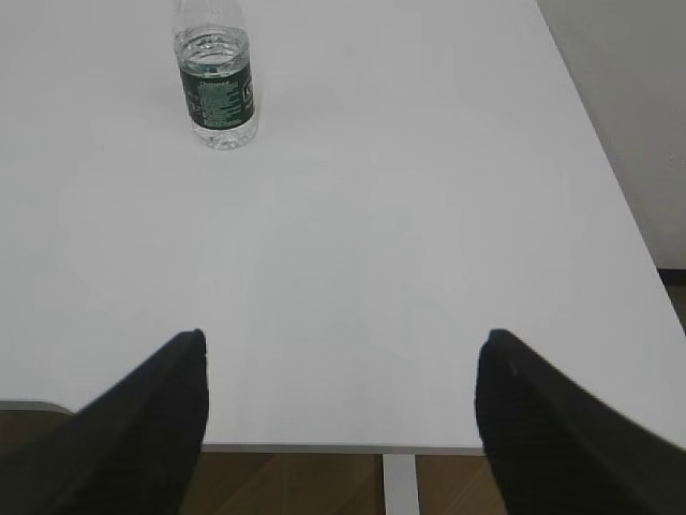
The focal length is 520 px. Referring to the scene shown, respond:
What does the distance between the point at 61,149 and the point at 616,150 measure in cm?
82.2

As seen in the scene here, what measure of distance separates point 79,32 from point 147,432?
23.79 inches

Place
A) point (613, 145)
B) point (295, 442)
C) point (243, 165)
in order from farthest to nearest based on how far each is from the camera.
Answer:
1. point (613, 145)
2. point (243, 165)
3. point (295, 442)

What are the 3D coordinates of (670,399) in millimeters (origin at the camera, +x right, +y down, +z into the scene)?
(221, 110, 361)

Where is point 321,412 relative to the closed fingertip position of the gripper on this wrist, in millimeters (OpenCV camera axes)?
(-14, 87, 218)

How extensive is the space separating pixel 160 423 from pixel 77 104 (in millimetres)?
496

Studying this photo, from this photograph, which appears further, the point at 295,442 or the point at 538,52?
the point at 538,52

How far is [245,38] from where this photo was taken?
43.3cm

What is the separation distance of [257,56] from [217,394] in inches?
14.75

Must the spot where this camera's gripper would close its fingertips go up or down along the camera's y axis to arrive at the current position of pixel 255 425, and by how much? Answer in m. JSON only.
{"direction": "down", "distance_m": 0.092}

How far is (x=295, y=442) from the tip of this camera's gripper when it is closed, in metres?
0.231

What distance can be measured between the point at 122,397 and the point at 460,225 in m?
0.383

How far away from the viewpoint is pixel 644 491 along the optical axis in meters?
0.062

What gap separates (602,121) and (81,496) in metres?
0.922

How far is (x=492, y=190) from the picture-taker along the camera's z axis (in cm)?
47.1

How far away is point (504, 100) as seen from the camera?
55.3 centimetres

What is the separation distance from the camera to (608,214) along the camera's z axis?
462 millimetres

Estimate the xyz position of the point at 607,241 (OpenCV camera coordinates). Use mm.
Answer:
(218, 3, 442)

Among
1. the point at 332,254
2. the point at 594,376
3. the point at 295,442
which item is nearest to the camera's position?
the point at 295,442

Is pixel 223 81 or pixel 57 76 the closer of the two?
pixel 223 81

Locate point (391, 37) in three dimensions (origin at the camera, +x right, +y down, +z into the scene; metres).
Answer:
(0.054, -0.232, 0.610)

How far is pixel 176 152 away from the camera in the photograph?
0.475 m

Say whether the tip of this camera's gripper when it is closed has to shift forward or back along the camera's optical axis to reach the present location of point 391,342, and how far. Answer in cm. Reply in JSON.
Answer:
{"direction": "forward", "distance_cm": 25.1}

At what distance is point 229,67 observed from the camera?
0.419 meters

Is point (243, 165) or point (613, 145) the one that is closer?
point (243, 165)

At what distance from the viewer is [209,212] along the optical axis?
0.435 metres

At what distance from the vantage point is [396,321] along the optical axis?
1.257ft
